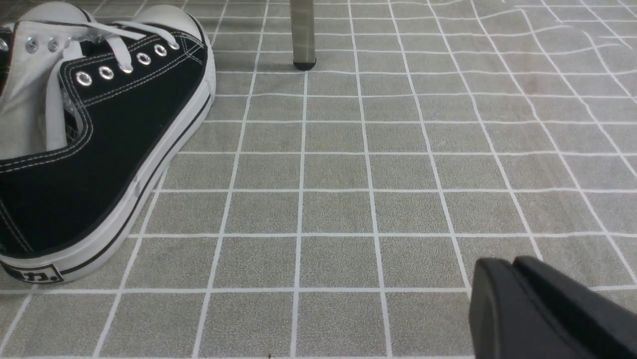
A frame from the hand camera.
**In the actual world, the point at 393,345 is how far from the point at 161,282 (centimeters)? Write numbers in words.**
thirteen centimetres

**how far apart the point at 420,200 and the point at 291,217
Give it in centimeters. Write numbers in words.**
nine centimetres

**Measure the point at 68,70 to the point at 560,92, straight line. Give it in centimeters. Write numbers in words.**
thirty-eight centimetres

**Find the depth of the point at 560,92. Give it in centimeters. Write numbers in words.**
forty centimetres

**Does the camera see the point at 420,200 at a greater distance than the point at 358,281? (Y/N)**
Y

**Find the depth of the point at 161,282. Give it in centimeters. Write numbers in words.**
twenty-five centimetres

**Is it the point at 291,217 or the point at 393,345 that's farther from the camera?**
the point at 291,217

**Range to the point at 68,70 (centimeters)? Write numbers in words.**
twenty-seven centimetres

